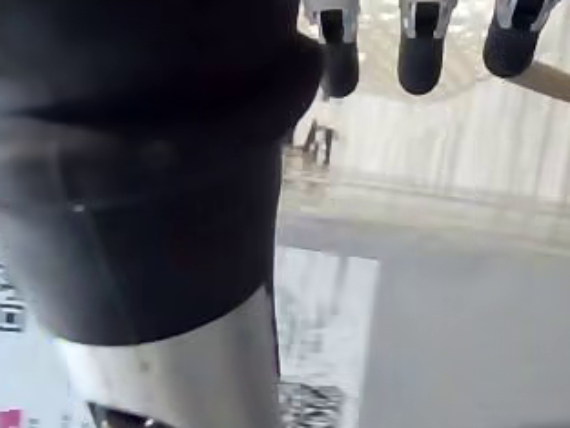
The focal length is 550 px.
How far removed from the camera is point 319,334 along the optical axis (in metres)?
0.170

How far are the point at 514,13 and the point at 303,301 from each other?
0.335 feet

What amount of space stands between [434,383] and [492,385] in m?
0.020

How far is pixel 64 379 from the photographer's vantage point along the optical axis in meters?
0.166

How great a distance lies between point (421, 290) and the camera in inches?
6.70

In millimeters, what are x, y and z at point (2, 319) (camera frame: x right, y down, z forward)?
(-78, 29, 164)

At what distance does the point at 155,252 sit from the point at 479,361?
5.69 inches

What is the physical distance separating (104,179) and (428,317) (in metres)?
0.139

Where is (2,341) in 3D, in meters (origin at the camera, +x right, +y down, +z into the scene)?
(-0.078, 0.035, 0.164)

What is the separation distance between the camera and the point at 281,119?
0.198 feet

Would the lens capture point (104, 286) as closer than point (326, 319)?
Yes

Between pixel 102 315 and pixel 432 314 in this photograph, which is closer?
pixel 102 315

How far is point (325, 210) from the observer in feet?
0.551

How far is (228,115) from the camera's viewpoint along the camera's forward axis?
0.054 metres

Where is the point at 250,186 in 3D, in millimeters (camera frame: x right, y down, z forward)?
(-4, -3, 61)

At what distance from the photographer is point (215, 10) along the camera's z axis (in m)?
0.050

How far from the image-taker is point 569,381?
0.175 meters

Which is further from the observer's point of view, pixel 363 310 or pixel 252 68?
pixel 363 310

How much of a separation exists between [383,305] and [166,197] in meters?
0.126

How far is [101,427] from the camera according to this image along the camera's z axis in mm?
72
